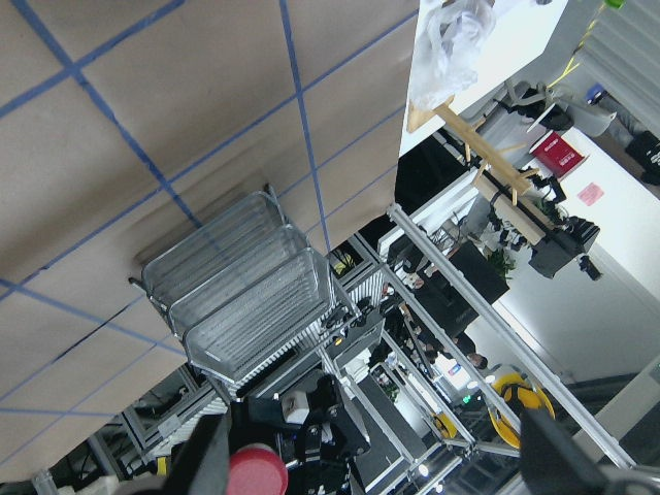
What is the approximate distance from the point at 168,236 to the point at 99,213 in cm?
15.1

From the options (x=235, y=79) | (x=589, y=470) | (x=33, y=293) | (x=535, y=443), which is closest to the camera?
(x=589, y=470)

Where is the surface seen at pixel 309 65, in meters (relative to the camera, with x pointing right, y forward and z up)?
(-0.036, 0.703, 0.267)

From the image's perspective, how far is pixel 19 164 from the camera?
50.8cm

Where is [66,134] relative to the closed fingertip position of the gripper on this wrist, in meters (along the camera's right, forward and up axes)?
(-0.305, 0.360, 0.181)

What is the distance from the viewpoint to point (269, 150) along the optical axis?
794 mm

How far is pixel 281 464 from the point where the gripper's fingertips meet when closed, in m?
0.223

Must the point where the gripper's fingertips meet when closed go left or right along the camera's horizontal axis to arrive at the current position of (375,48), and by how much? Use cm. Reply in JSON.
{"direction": "right", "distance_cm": 5.5}

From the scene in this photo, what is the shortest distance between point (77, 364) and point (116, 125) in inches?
21.91

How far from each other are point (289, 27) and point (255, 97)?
0.108 m

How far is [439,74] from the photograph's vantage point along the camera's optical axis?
3.911ft

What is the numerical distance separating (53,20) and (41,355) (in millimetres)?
598

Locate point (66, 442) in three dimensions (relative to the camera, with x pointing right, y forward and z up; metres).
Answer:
(-0.621, 1.101, -0.455)

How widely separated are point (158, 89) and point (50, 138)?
0.129 meters

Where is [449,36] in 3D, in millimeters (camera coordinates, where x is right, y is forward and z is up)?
(266, 1105, 487)

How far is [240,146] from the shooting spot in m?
0.738

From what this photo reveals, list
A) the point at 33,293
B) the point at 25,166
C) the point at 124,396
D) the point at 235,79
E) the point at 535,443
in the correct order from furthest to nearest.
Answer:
1. the point at 124,396
2. the point at 33,293
3. the point at 235,79
4. the point at 25,166
5. the point at 535,443

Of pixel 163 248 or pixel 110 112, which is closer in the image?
pixel 110 112

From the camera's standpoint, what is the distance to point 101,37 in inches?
18.31

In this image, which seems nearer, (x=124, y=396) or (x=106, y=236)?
(x=106, y=236)

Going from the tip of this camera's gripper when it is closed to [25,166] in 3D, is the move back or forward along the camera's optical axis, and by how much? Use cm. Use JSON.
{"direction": "forward", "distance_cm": 35.5}

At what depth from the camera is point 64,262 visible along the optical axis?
0.675 m

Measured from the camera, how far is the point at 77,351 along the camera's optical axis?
0.874m

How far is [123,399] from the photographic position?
1130 mm

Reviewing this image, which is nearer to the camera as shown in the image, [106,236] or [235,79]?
[235,79]

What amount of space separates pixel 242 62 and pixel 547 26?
125.0 cm

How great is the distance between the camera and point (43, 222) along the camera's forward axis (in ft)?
1.946
